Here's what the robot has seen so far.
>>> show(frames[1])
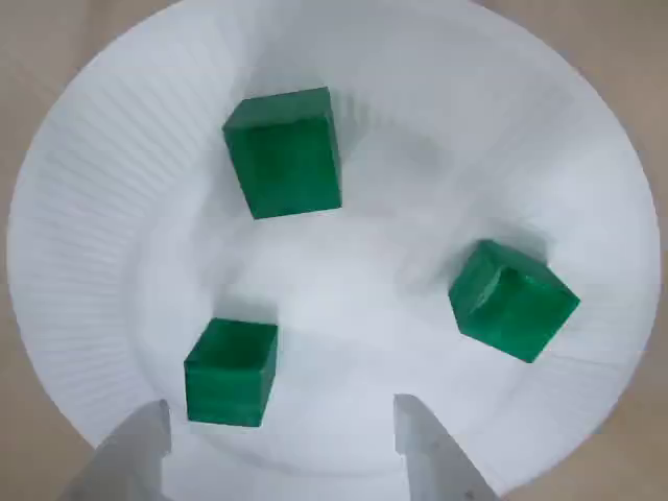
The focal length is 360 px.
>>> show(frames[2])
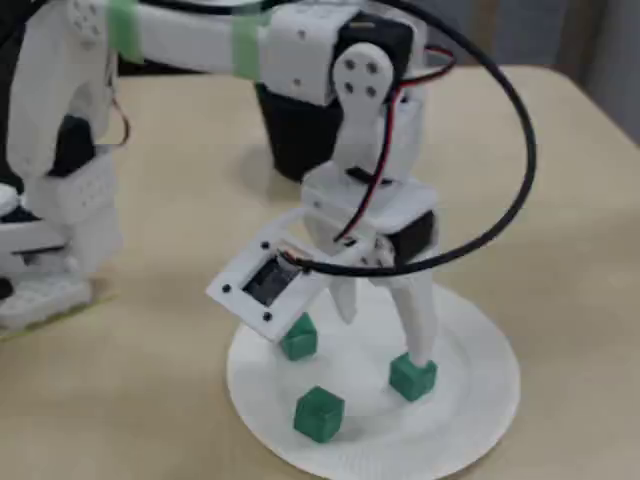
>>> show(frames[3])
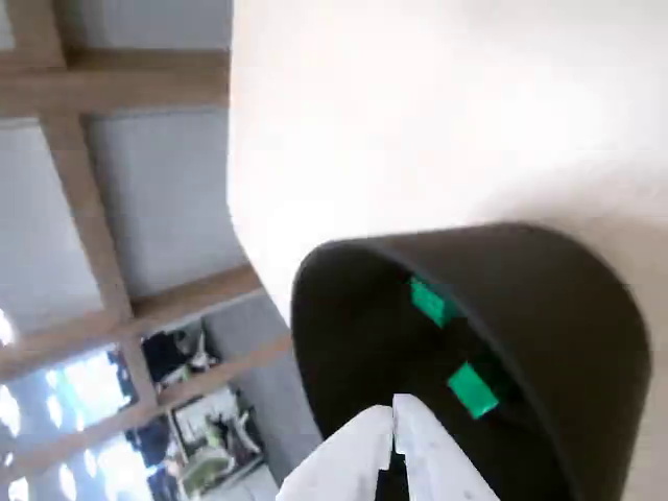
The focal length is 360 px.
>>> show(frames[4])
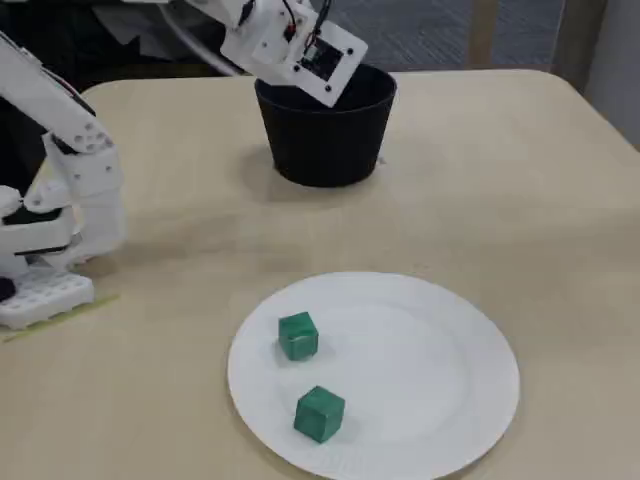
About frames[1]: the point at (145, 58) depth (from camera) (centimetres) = 9
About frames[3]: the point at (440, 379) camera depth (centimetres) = 21
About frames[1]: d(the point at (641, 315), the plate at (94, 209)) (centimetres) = 17
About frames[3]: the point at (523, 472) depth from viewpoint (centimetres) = 17
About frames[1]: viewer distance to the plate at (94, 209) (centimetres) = 11
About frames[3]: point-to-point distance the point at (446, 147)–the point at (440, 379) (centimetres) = 13
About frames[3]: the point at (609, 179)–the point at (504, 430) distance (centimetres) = 13
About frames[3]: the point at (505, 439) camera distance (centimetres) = 18
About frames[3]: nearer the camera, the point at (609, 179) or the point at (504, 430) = point at (609, 179)
